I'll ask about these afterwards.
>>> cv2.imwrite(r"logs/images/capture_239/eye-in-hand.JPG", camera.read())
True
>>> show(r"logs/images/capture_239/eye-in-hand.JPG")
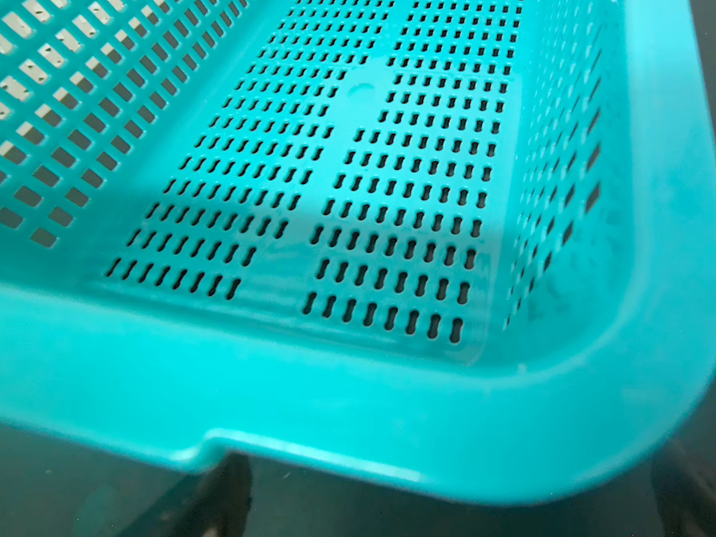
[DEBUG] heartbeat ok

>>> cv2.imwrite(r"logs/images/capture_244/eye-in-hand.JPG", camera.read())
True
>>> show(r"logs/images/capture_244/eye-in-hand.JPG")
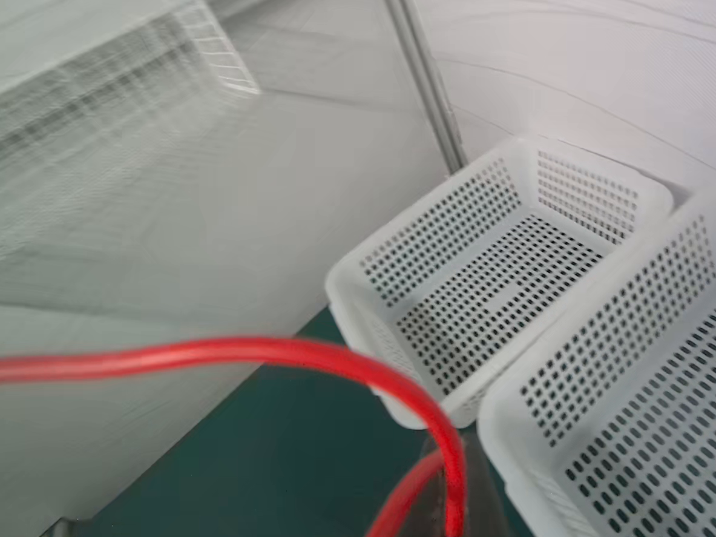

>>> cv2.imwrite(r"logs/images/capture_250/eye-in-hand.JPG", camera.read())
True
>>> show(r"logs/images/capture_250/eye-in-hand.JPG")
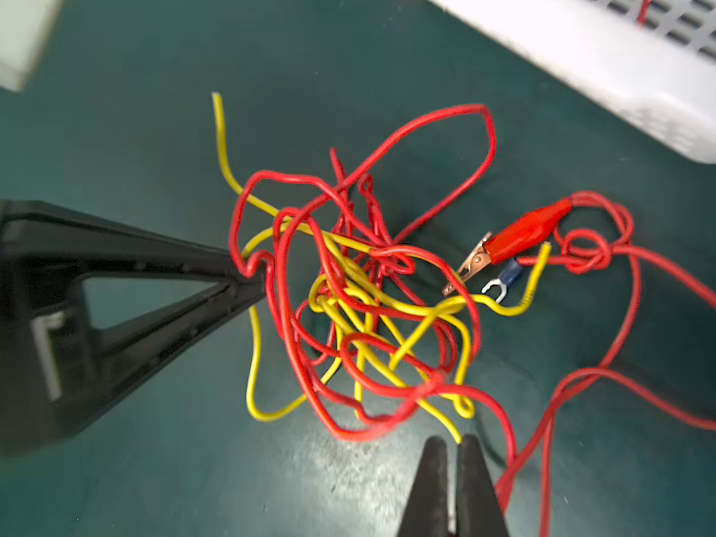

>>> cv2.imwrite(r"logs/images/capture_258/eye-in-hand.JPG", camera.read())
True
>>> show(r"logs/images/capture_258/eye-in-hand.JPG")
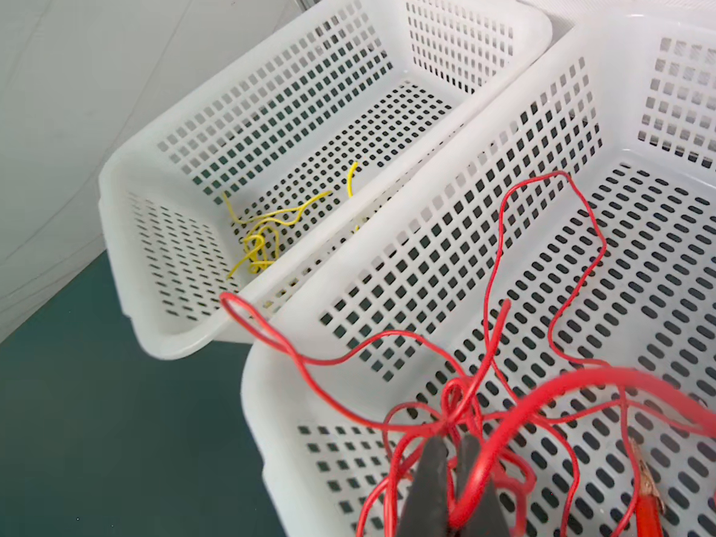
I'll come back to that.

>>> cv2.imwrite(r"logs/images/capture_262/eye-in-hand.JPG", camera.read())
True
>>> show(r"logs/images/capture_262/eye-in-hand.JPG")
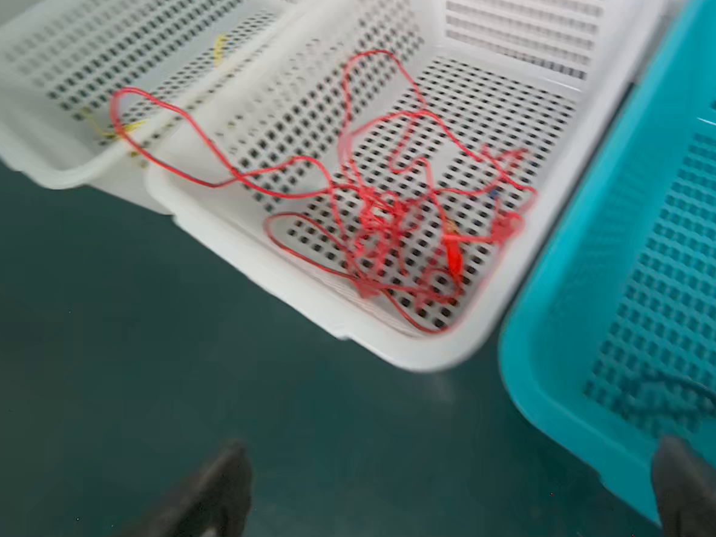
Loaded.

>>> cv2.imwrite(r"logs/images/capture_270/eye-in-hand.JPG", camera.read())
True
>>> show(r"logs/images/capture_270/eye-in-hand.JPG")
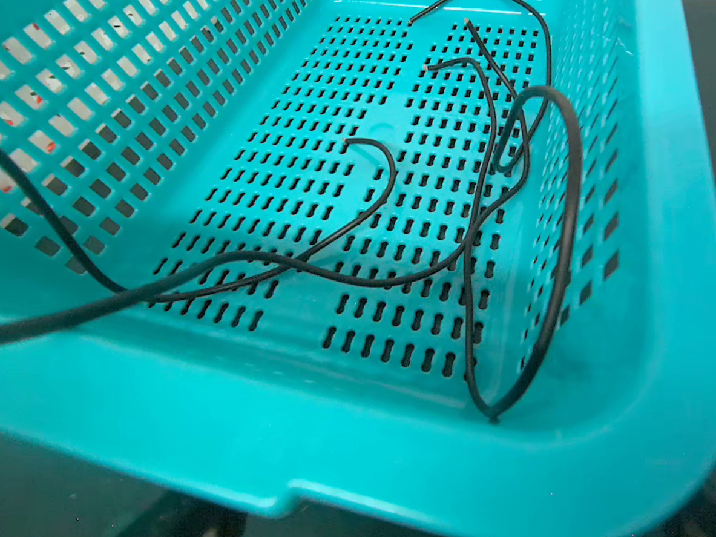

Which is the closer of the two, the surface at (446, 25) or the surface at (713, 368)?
the surface at (713, 368)
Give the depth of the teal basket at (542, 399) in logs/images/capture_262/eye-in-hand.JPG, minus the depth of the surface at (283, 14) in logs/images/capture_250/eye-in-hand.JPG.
-10.3 cm
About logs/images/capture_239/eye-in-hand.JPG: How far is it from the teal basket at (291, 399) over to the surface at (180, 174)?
21.2 cm
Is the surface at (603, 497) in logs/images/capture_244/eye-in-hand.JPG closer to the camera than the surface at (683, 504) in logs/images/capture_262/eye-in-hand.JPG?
no
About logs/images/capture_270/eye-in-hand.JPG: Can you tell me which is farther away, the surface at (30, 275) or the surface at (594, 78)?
the surface at (30, 275)
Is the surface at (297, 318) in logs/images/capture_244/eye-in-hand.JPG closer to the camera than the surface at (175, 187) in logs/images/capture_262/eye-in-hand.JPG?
no
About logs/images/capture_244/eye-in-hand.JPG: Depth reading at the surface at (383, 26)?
57.5 cm
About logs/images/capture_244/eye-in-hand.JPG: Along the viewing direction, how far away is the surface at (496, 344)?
47.1 cm
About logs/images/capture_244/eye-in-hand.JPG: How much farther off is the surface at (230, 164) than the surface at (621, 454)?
22.6 cm
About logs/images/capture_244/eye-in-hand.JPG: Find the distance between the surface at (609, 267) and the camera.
34.0 cm
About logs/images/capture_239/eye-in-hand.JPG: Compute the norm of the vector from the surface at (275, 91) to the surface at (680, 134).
24.0 cm
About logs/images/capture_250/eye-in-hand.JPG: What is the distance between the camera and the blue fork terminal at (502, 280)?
18.3 cm
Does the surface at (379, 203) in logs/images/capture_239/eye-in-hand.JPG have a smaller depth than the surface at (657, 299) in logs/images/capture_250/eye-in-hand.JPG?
no
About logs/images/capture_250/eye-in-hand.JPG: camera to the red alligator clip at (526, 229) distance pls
17.8 cm
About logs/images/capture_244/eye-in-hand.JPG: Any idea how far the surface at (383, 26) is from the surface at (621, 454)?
57.6 cm
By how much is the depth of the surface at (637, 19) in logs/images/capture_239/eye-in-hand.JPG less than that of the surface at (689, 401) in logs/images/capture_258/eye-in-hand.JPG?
12.9 cm
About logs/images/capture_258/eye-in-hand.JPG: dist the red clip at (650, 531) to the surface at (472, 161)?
21.4 cm
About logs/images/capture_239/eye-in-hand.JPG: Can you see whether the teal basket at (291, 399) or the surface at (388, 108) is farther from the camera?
the surface at (388, 108)
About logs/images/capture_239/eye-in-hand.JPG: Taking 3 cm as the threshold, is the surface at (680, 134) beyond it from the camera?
yes
